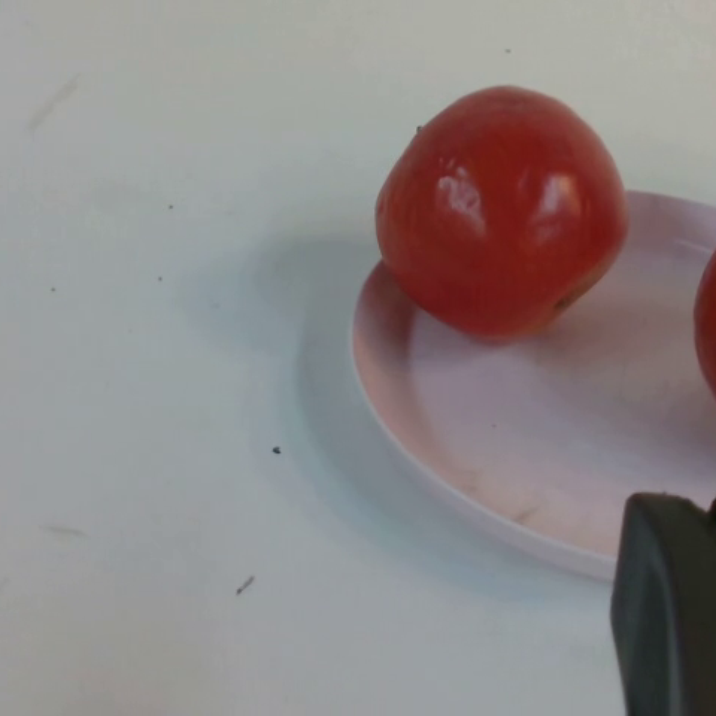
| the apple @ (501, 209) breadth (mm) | 77 |
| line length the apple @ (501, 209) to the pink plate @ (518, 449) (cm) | 7.5 |
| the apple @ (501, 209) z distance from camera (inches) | 10.8 |
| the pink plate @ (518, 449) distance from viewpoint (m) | 0.287 |
